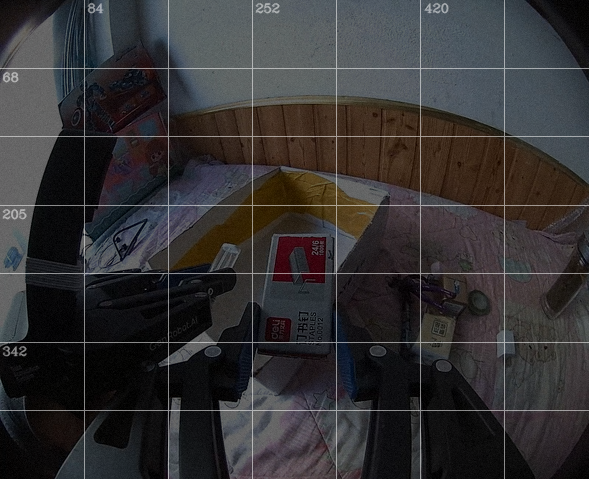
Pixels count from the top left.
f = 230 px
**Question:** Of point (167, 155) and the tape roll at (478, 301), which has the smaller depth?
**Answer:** tape roll at (478, 301)

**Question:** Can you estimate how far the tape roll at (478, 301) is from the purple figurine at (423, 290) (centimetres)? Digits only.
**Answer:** 12.0

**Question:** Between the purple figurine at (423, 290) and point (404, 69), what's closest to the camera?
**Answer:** purple figurine at (423, 290)

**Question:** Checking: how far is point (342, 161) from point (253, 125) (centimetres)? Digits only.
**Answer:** 29.9

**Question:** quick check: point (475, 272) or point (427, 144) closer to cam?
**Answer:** point (475, 272)

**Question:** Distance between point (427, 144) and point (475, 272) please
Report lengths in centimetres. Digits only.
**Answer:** 32.1

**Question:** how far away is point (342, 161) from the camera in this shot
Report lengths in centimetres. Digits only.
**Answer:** 58.8

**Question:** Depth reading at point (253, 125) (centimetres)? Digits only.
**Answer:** 62.2

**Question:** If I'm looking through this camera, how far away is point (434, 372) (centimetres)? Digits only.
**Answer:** 6.1

